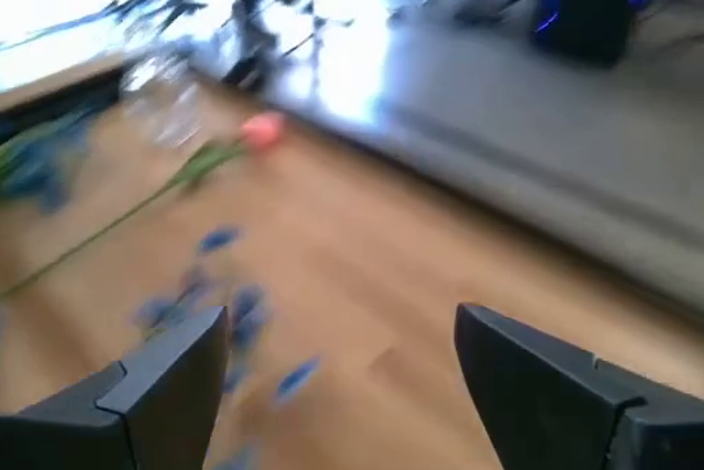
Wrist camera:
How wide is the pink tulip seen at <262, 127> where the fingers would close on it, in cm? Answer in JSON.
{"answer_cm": 4.7}
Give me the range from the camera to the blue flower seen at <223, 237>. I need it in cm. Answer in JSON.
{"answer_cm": 42.0}
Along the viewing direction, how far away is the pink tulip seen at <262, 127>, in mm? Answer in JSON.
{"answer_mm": 505}
